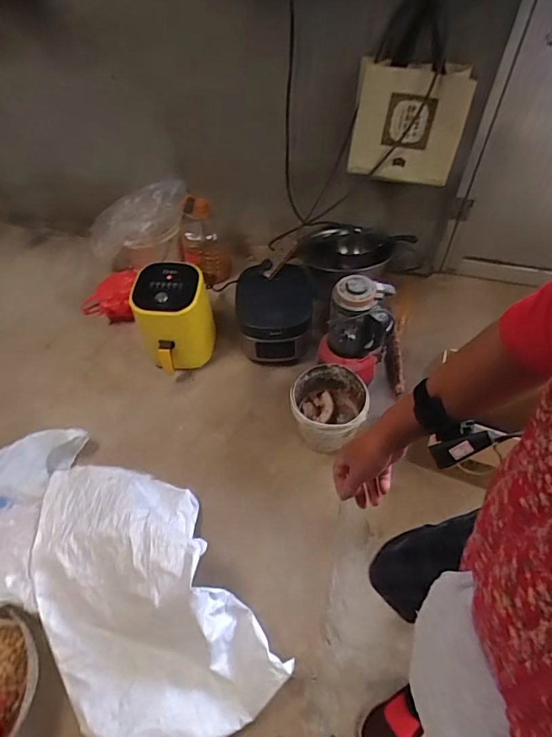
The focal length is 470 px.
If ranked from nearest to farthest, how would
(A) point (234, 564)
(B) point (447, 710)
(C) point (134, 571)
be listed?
(B) point (447, 710) < (C) point (134, 571) < (A) point (234, 564)

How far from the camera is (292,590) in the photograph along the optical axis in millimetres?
1205

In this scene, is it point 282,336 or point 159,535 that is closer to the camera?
point 159,535

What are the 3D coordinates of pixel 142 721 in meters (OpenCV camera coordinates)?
(-0.281, 0.740, 0.987)

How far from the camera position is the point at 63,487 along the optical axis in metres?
1.275

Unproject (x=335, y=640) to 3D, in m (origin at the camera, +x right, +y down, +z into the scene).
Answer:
(0.143, 0.656, 1.138)

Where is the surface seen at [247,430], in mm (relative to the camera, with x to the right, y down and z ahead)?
(-89, 191, 1451)

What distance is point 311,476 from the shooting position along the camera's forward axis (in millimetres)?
1357

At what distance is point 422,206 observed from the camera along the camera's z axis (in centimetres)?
148.6

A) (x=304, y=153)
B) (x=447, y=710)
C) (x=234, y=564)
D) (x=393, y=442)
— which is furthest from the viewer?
(x=304, y=153)

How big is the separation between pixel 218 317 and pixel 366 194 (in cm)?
62.0

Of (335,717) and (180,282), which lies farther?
(180,282)

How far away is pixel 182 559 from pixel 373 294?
0.796 m

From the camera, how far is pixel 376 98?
1.253m

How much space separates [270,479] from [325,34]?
110.3 cm

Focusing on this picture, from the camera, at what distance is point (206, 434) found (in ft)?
4.665

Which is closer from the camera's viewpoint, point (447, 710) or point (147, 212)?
point (447, 710)

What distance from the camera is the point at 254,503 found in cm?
131.8

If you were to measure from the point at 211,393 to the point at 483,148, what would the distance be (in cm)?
111.6

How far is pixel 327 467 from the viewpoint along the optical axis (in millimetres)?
1368

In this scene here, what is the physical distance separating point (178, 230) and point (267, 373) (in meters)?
0.593

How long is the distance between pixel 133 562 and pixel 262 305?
82.0 centimetres

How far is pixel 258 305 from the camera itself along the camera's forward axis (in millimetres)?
1490
